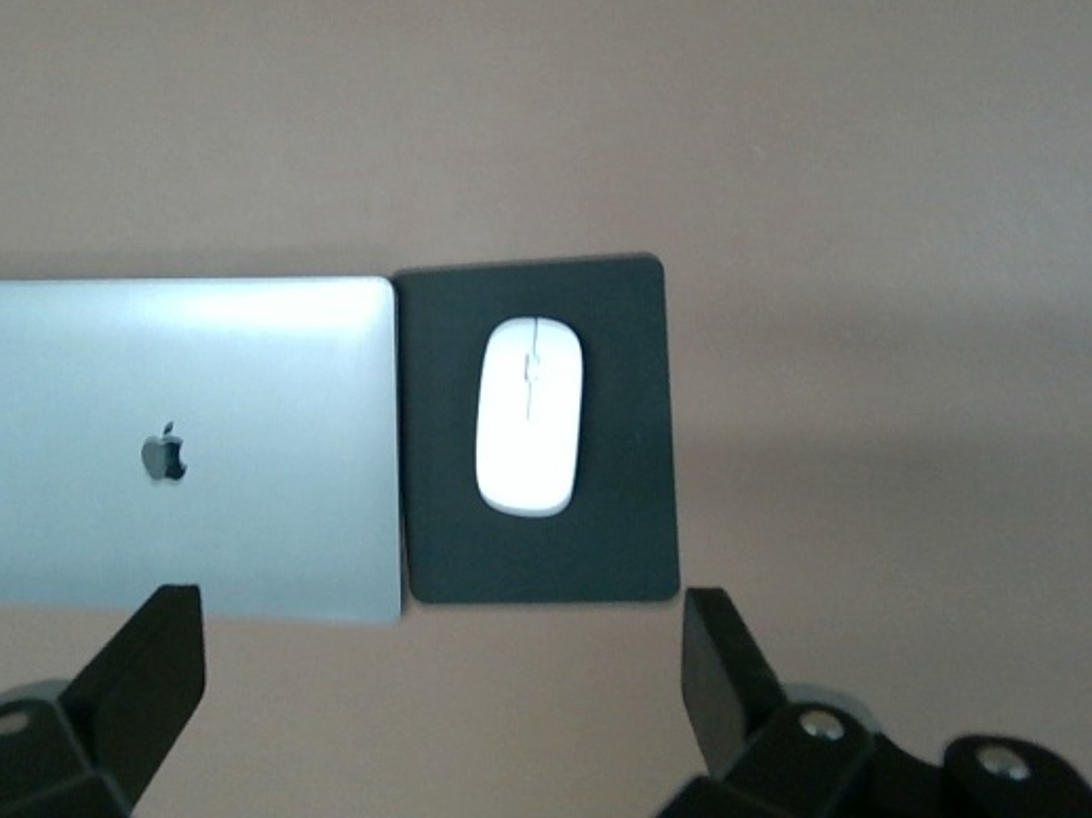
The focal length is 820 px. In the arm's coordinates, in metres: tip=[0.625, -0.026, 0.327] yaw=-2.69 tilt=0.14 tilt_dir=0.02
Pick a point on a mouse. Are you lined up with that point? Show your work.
Mouse: at (532, 359)
Spot straight below the gripper: (545, 413)
Error right in the image ≈ -0.006 m
Error up in the image ≈ 0.031 m
Image right, in the arm's axes = (cos(yaw), sin(yaw)) = (cos(-2.69), sin(-2.69)) = (-0.900, -0.436)
Image up, in the arm's axes = (-sin(yaw), cos(yaw)) = (0.436, -0.900)
Move = error right × image right + error up × image up = -0.006 × (-0.900, -0.436) + 0.031 × (0.436, -0.900) = (0.019, -0.025) m
Goal = tip + move = (0.625, -0.026) + (0.019, -0.025) = (0.644, -0.051) m
Length of the move = √(0.019² + (-0.025)²) = 0.031 m
Lined up (within 0.02 m)? 0.031 ≥ 0.02, so no
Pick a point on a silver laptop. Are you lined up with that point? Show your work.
Silver laptop: at (152, 433)
Spot straight below the gripper: (545, 413)
Error right in the image ≈ -0.245 m
Error up in the image ≈ -0.013 m
Image right, in the arm's axes = (cos(yaw), sin(yaw)) = (cos(-2.69), sin(-2.69)) = (-0.900, -0.436)
Image up, in the arm's axes = (-sin(yaw), cos(yaw)) = (0.436, -0.900)
Move = error right × image right + error up × image up = -0.245 × (-0.900, -0.436) + (-0.013) × (0.436, -0.900) = (0.215, 0.119) m
Goal = tip + move = (0.625, -0.026) + (0.215, 0.119) = (0.840, 0.093) m
Length of the move = √(0.215² + 0.119²) = 0.246 m
Lined up (within 0.02 m)? 0.246 ≥ 0.02, so no
